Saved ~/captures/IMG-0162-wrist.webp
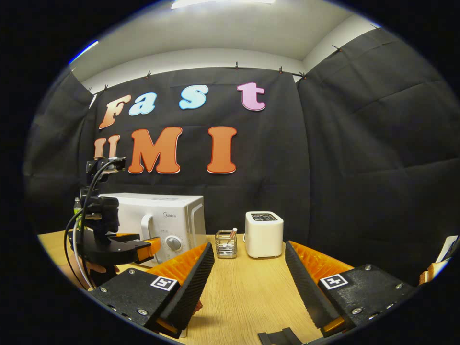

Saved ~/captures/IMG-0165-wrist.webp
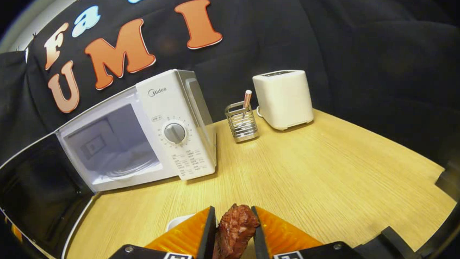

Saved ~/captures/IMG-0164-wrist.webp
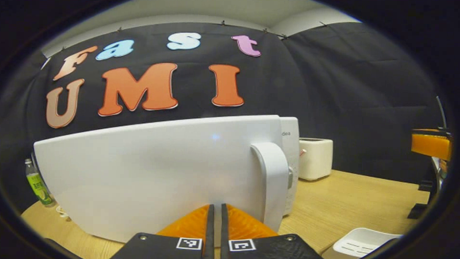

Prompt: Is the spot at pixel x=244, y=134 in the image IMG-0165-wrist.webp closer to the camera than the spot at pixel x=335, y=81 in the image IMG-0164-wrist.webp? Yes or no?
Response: Yes

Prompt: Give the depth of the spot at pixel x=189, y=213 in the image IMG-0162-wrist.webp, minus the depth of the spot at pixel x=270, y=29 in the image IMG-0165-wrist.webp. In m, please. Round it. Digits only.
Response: -0.26

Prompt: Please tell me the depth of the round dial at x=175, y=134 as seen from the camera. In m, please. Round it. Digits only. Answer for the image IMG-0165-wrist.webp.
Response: 0.30

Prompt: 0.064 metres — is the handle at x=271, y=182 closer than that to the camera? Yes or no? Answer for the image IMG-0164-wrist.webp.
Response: No

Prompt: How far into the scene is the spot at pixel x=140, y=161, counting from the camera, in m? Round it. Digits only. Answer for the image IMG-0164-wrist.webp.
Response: 0.13

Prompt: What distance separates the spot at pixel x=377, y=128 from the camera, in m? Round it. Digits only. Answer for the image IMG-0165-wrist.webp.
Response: 0.54

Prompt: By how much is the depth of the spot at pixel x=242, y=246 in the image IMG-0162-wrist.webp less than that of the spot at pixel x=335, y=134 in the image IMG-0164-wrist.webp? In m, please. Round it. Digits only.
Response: 0.11

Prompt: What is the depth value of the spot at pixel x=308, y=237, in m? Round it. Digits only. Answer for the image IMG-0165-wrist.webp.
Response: 0.08

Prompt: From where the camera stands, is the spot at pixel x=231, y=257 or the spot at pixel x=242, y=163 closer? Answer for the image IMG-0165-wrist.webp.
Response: spot at pixel x=231, y=257

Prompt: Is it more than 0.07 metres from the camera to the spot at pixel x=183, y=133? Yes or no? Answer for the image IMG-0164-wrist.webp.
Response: Yes

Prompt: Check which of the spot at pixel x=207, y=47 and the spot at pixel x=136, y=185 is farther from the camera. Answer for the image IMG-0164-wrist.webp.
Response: spot at pixel x=207, y=47

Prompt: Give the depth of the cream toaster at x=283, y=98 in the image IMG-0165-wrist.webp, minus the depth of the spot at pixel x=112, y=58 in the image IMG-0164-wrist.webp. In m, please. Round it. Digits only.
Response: -0.16

